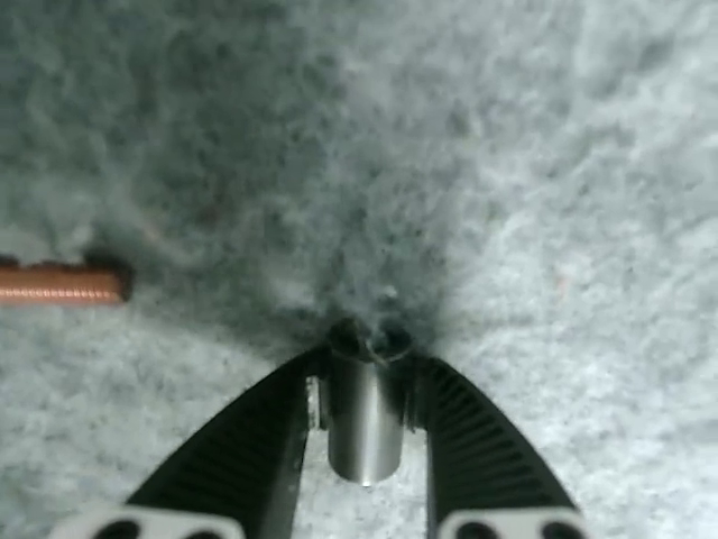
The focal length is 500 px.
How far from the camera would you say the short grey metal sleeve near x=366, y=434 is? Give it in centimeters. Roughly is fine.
11 cm

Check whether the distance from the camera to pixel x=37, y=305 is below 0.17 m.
yes

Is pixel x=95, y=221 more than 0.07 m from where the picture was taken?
yes

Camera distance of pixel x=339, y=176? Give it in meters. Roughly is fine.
0.10 m

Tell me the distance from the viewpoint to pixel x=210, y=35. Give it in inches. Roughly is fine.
4 in

